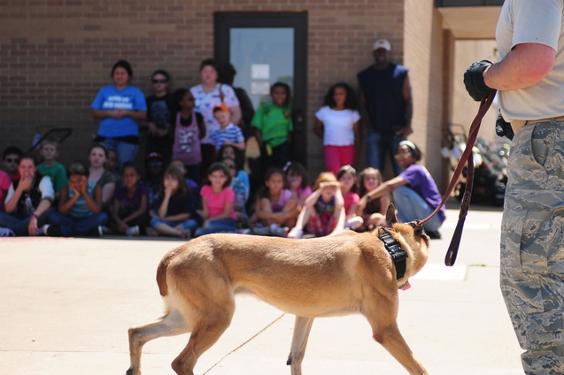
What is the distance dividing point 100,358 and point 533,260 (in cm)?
255

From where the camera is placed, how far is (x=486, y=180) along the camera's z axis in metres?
16.8

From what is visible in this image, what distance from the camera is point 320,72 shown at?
1277 cm

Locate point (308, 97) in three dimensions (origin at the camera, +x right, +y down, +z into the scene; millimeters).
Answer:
(383, -1295, 12823)

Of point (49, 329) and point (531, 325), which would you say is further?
point (49, 329)

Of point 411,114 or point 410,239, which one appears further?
point 411,114

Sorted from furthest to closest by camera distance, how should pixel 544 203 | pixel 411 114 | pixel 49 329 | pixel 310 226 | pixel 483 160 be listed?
pixel 483 160, pixel 411 114, pixel 310 226, pixel 49 329, pixel 544 203

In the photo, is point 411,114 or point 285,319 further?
point 411,114

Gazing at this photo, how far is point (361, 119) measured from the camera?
41.7 ft

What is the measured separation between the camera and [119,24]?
1317cm

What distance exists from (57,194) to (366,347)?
6.76 m

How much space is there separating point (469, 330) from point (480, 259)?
3.29 m

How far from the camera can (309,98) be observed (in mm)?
12823

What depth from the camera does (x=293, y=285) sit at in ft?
14.6

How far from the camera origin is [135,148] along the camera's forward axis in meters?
12.0

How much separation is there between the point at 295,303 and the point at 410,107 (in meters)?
8.16

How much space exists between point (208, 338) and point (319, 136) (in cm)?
848

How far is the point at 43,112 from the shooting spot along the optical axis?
13392 millimetres

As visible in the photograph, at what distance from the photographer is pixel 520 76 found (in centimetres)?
366

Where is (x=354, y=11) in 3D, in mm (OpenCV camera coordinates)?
(1042, -2535, 12717)

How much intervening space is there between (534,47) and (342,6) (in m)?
9.34

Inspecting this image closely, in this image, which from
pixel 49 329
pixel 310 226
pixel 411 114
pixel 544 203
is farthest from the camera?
pixel 411 114

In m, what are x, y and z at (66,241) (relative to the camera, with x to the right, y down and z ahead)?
(-2.47, 0.61, 10.32)
